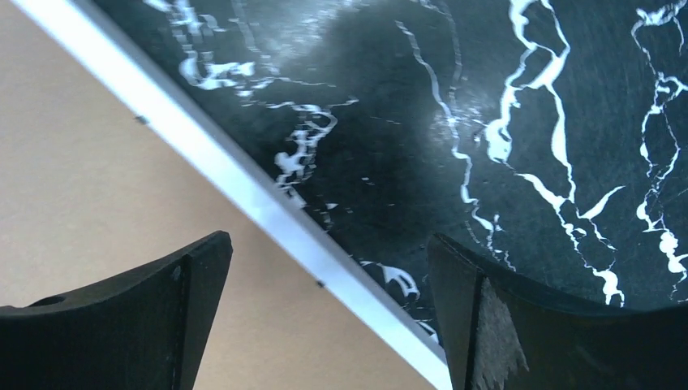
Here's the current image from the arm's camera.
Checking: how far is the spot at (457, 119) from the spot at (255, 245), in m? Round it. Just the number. 0.11
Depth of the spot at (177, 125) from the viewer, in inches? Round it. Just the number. 6
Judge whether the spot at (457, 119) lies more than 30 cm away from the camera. No
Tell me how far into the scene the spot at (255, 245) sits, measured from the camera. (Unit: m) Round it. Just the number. 0.18
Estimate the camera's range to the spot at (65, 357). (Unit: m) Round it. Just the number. 0.06
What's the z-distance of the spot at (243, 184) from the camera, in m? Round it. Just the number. 0.16
